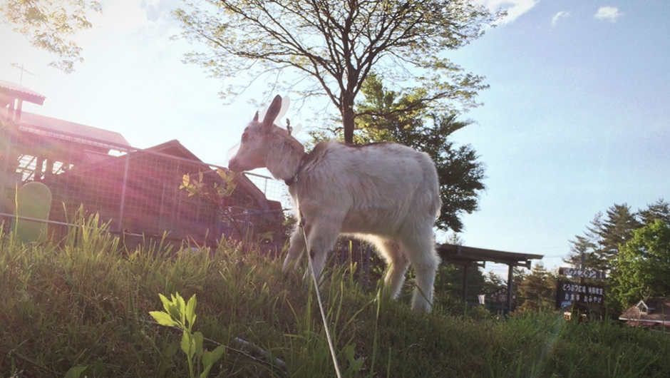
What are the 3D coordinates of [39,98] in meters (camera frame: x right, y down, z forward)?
(-10.06, -3.07, 17.62)

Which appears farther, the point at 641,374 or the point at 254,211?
the point at 254,211

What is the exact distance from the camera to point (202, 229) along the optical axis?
38.2 ft

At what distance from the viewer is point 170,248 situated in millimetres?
3799

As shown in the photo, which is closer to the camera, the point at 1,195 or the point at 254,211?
the point at 1,195

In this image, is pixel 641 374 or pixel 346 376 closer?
pixel 346 376

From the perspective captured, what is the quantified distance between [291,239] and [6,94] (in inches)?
648

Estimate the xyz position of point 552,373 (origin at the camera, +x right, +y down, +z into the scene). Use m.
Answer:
(1.38, 1.17, 3.28)

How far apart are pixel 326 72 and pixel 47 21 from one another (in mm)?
9419

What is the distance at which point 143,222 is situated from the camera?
9.98m

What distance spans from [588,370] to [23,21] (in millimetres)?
18100

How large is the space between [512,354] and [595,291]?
49.1 feet

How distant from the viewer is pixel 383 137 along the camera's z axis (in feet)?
84.1

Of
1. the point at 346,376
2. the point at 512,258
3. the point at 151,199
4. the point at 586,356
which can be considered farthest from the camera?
the point at 512,258

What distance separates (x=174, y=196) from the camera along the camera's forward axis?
33.0ft

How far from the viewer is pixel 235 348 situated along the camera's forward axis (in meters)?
2.36

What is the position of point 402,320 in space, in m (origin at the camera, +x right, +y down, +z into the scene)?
(0.43, 0.84, 3.32)

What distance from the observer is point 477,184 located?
2917 cm

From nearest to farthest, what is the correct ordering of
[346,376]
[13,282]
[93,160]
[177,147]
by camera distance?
[346,376] < [13,282] < [93,160] < [177,147]

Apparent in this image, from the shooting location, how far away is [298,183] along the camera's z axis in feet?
13.1

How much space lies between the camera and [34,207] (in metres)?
4.32

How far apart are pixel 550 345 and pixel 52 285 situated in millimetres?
3337

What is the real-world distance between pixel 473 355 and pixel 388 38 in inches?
687
